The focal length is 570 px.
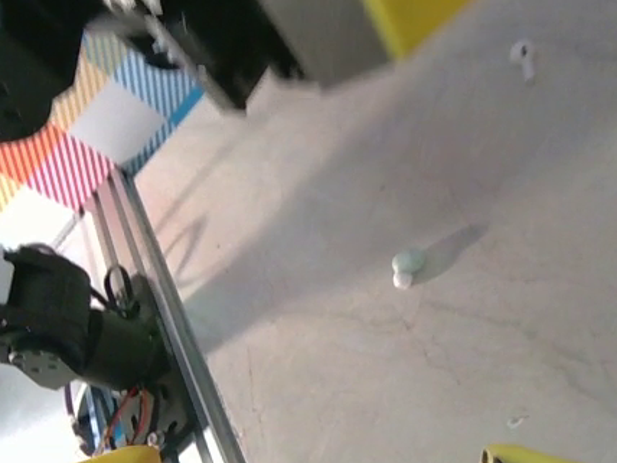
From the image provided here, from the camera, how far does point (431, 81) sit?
0.44 metres

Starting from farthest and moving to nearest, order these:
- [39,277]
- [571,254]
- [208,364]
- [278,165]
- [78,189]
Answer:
[78,189] > [278,165] > [208,364] > [39,277] > [571,254]

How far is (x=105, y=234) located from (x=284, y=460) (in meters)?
0.41

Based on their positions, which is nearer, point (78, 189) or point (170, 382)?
point (170, 382)

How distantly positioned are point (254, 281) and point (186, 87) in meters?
0.35

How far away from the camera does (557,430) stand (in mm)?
276

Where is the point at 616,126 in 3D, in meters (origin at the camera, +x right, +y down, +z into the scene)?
(0.180, -0.061, 0.331)

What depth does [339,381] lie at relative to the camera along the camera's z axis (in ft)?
1.22

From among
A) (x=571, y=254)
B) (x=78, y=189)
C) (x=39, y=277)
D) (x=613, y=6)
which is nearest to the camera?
(x=571, y=254)

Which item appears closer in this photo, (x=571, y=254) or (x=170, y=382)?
(x=571, y=254)

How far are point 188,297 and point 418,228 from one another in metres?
0.23

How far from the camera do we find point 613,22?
0.36 m

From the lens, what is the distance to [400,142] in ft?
1.43

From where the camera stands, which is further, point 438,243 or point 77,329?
point 77,329

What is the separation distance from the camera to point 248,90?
0.608 ft

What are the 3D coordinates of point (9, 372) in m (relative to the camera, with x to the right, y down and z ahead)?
(-0.360, 0.170, 0.670)

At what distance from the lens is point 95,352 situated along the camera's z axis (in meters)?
0.45

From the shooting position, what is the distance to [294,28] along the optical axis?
0.493 feet

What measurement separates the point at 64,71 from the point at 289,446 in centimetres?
26.5

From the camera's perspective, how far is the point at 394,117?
452mm

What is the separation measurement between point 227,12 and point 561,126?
0.26m

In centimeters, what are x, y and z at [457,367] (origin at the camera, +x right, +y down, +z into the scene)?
(8.7, 7.9, 32.5)

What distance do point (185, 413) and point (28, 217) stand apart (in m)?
0.42
